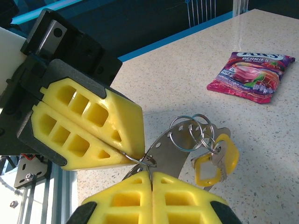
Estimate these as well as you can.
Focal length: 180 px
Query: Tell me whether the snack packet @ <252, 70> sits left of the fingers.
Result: No.
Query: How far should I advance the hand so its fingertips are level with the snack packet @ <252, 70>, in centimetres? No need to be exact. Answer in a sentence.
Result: Along where the gripper points, the separation between its tips and the snack packet @ <252, 70> is 31 centimetres.
